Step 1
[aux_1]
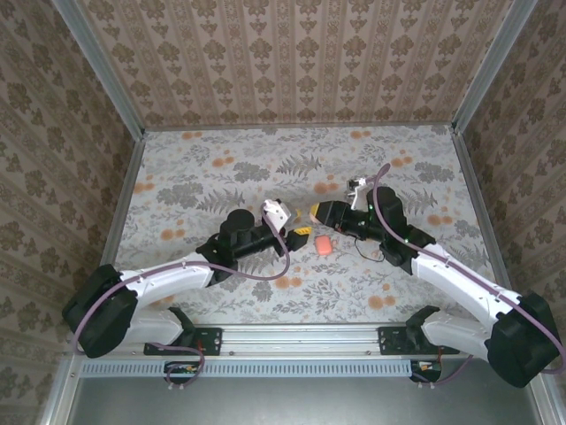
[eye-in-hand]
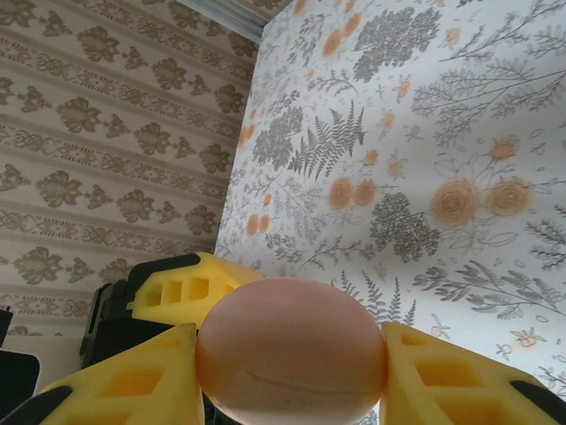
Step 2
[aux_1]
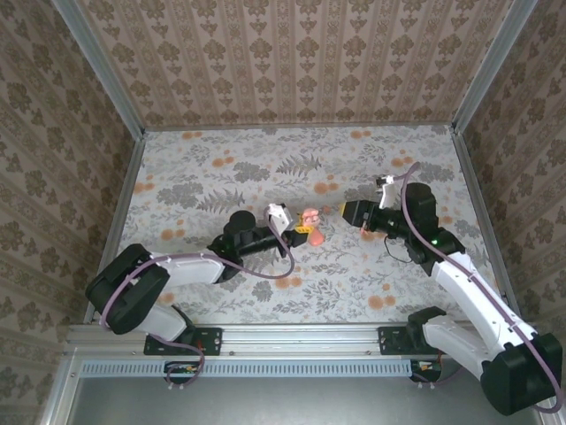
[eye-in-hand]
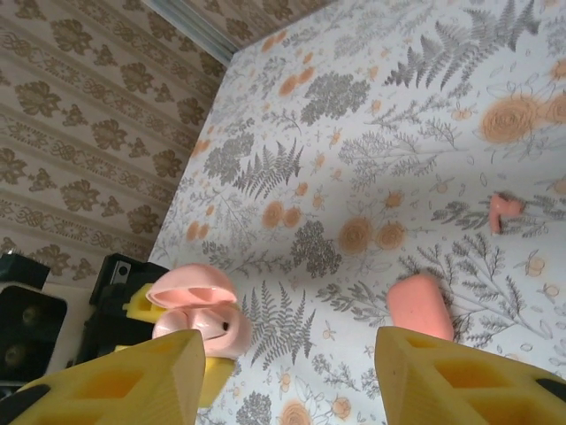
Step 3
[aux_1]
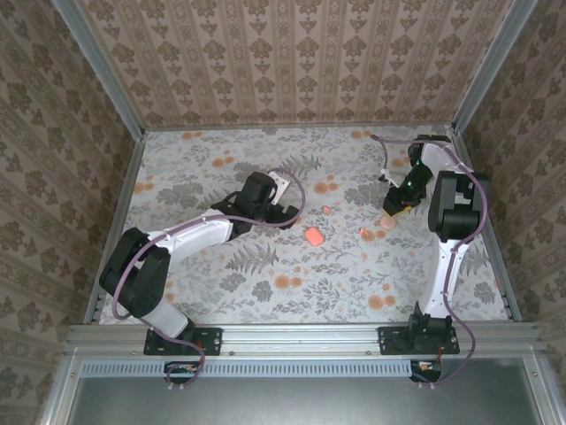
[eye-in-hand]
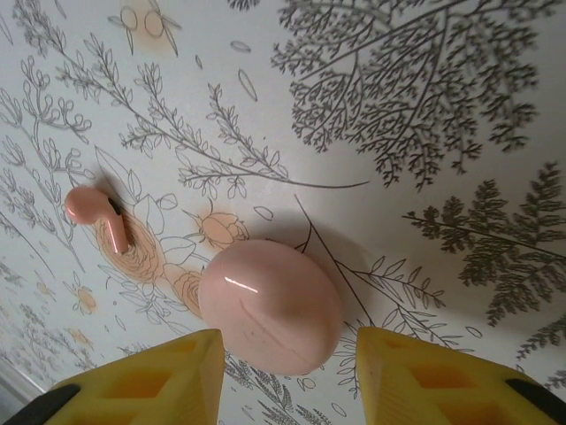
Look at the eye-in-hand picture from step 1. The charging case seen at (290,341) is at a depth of 7.4 centimeters.
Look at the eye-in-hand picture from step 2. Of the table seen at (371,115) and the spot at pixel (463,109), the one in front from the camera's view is the spot at pixel (463,109).
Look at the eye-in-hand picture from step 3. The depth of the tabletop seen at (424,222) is 9.1 centimeters.
